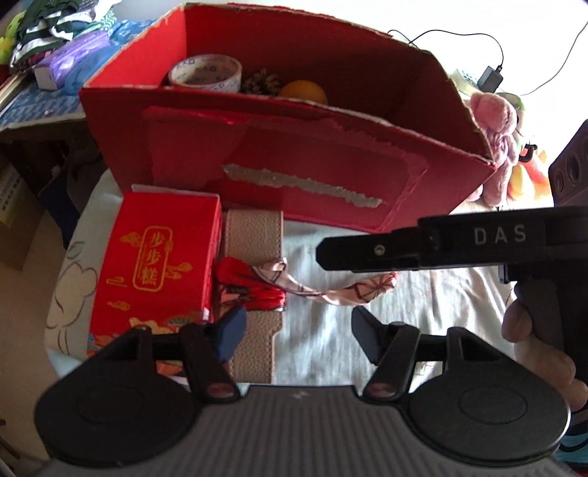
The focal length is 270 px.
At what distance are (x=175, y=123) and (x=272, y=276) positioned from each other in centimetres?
11.8

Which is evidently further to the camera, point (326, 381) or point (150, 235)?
point (326, 381)

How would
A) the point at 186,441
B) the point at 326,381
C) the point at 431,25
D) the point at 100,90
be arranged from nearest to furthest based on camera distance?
the point at 186,441, the point at 100,90, the point at 326,381, the point at 431,25

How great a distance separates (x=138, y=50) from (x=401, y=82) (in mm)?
286

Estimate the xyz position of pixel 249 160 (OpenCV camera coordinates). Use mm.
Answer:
(-35, -54, 170)

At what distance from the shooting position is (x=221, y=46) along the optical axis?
9.65 inches

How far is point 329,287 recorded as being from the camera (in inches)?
8.83

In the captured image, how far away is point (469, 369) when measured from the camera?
62 mm

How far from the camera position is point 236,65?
0.251m

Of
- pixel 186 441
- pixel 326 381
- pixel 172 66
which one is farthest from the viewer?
pixel 172 66

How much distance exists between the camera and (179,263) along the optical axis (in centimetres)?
16.5

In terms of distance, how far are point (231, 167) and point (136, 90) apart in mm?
84

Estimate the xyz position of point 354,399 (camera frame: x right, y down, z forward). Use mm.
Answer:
(12, 37, 57)

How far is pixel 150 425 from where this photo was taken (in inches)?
1.67

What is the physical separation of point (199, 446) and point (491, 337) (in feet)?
1.003

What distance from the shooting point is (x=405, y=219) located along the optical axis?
0.731ft

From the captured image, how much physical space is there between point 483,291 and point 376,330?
0.232 meters

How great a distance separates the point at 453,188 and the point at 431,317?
12.3 cm

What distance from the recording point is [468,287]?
257 mm

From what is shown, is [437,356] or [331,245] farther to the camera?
[331,245]

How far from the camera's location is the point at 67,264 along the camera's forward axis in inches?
7.13

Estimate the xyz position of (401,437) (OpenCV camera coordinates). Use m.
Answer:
(0.020, 0.040, 0.043)

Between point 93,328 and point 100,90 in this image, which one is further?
point 93,328
